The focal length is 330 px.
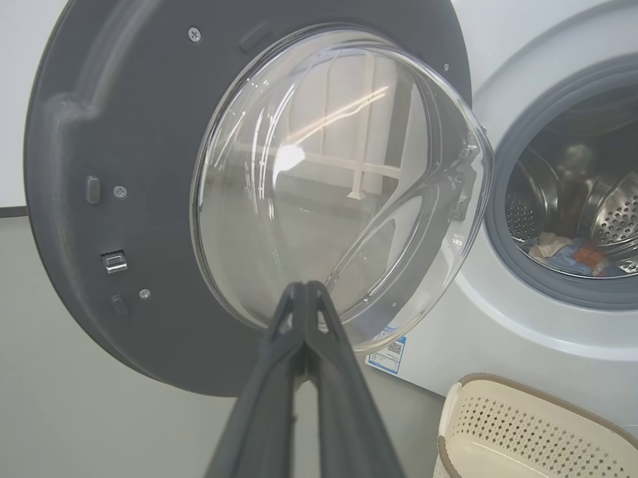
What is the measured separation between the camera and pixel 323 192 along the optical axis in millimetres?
221

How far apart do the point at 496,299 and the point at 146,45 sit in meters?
0.55

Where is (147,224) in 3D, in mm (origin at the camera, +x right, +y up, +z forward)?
(-101, 9, 189)

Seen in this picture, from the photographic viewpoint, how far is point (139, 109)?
0.17m

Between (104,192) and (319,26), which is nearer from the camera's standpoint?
(104,192)

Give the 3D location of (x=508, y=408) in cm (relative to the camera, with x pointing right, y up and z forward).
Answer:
(31.0, -27.8, 53.3)

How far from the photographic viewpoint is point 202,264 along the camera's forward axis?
22.5cm

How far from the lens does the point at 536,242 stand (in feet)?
2.02

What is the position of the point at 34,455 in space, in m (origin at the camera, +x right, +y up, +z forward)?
(-0.438, -0.335, 0.475)

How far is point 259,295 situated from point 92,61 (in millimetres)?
172

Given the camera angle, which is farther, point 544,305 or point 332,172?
point 544,305

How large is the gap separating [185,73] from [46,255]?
0.399 ft

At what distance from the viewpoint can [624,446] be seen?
1.472 ft

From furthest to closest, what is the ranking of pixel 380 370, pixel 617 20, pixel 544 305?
1. pixel 380 370
2. pixel 544 305
3. pixel 617 20

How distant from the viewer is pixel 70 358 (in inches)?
25.48

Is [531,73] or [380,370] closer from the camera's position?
[531,73]

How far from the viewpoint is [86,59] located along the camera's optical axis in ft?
0.49

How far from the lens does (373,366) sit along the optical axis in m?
0.68

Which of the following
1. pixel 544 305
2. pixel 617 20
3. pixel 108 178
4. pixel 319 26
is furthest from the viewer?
pixel 544 305

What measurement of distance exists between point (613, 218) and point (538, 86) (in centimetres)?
43.8

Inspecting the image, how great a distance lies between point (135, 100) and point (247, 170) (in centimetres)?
7.2

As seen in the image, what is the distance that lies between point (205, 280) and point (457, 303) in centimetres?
44.0

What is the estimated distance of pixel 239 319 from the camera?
0.26 metres
